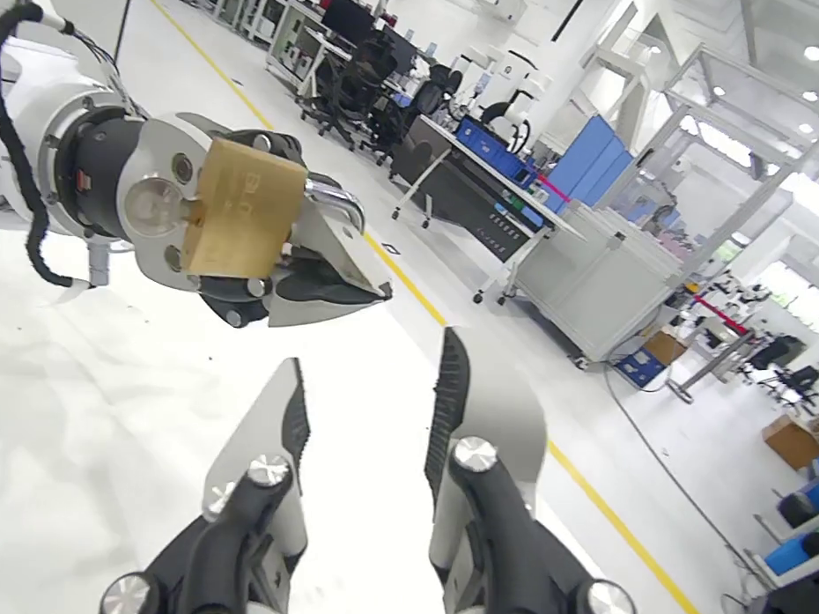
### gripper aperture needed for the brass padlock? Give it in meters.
Side to side, the width of the brass padlock is about 0.037 meters.

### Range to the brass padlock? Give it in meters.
In this image, the depth of the brass padlock is roughly 0.158 meters.

